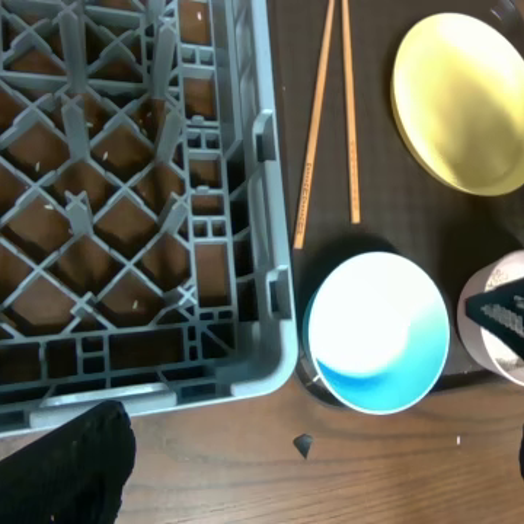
Am I, at my fingertips, closer than 50 centimeters to the grey dish rack @ (203, 351)?
[a] Yes [b] No
[a] Yes
Compute the distance along the gripper's forward axis from the finger tips to the light blue bowl @ (377, 320).
[a] 26.6 centimeters [b] 16.3 centimeters [c] 9.9 centimeters
[a] 26.6 centimeters
The light blue bowl @ (377, 320) left of the gripper?
[a] No [b] Yes
[a] No
